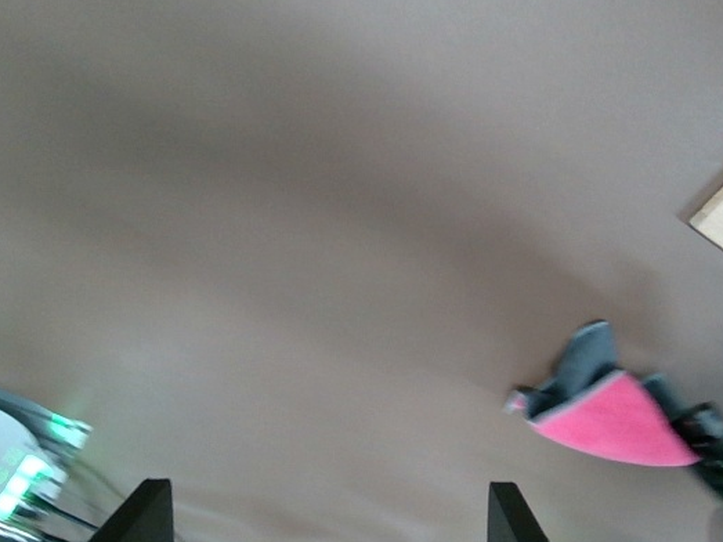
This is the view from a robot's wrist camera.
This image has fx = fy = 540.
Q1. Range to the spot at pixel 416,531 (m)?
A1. around 0.787 m

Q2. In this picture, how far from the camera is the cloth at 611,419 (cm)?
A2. around 60.8 cm

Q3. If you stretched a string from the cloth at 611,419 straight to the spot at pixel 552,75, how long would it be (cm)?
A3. around 39.0 cm

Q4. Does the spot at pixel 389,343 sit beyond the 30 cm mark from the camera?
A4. yep

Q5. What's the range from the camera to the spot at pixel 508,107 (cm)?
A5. around 47.5 cm

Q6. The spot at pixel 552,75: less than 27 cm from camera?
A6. nope

